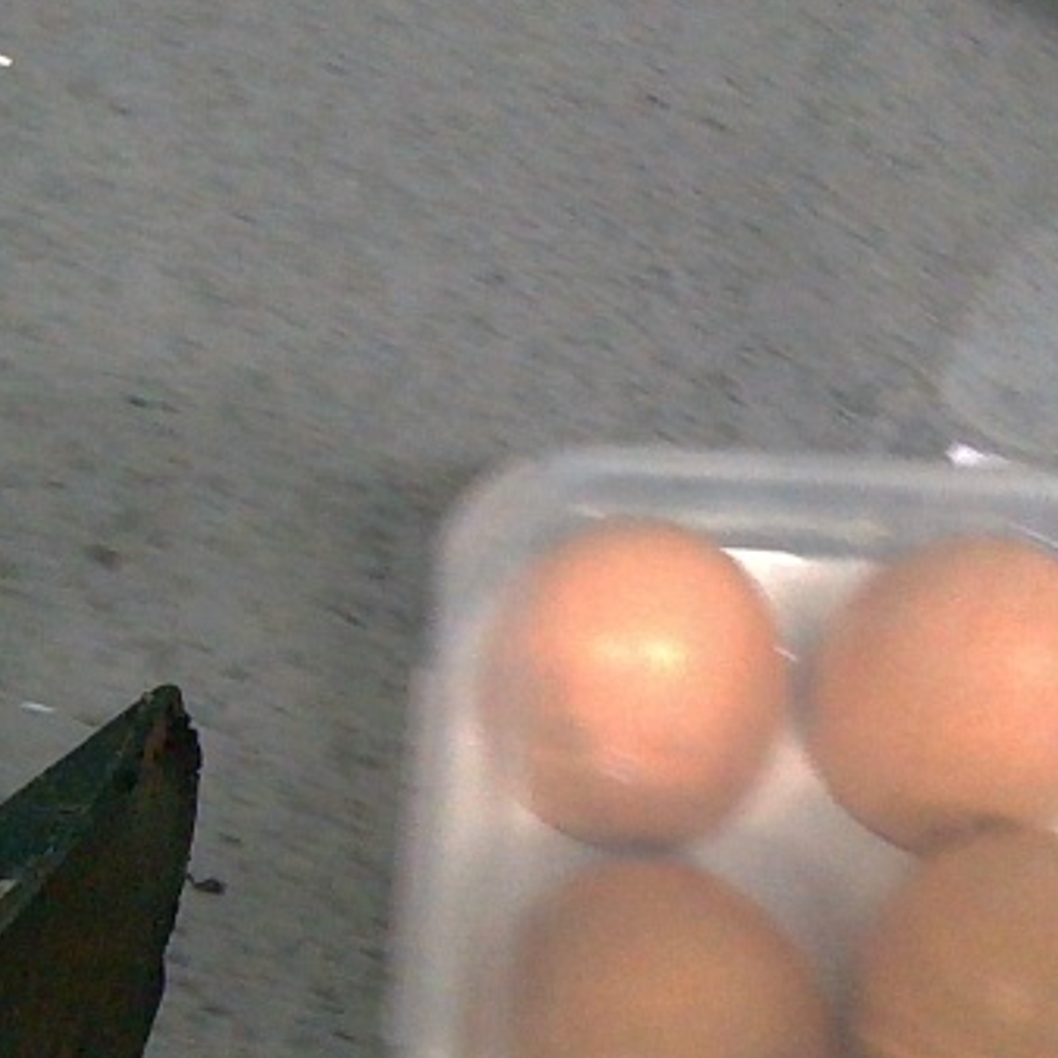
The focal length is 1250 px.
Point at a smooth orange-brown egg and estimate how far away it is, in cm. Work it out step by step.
Position in the image: (633, 665)
Edges: (563, 826), (706, 541)
Size in pixels = sqrt((706 - 563)^2 + (826 - 541)^2) = 319 px
True size ≈ 3.8 cm
Distance from the camera = focal length * true size / size in pixels = 1250 * 3.8 / 319 = 14.9 cm
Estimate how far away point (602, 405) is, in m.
0.242
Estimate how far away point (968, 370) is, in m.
0.262
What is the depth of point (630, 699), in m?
0.146
